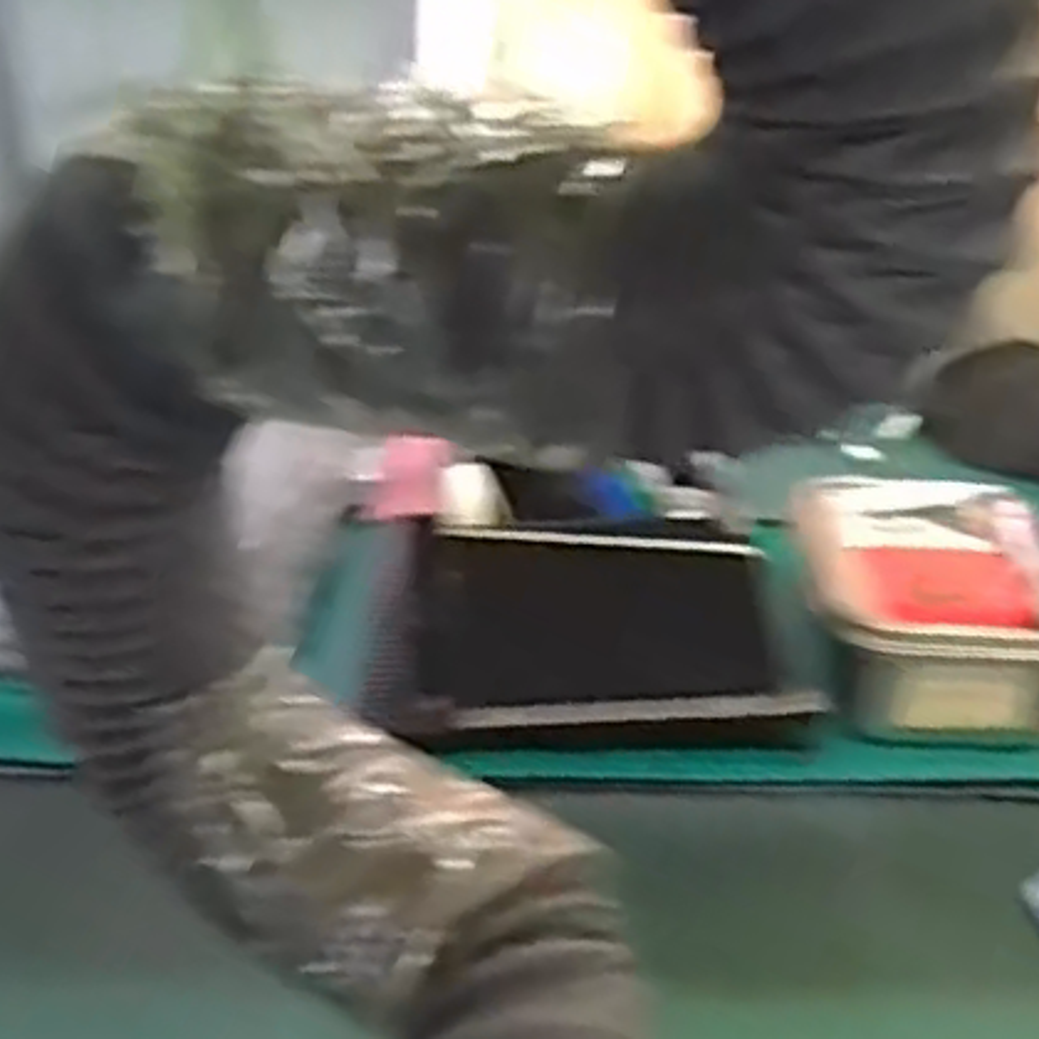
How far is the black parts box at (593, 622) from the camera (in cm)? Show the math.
Edges: (360, 708), (827, 705)
Real size ≈ 28.6 cm
Apparent size = √((827 - 360)² + (708 - 705)²) = 467 px
Focal length ≈ 1380 px
Distance = focal length × real size / apparent size = 1380 × 28.6 / 467 = 84.5 cm
